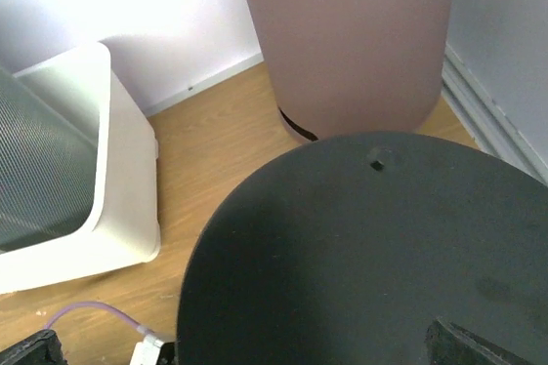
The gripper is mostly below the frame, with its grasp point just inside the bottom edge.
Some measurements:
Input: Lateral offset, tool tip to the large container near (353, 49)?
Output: 3.9 in to the right
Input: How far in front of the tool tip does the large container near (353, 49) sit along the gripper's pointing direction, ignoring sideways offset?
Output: 12.2 in
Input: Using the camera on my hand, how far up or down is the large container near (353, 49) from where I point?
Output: 2.2 in up
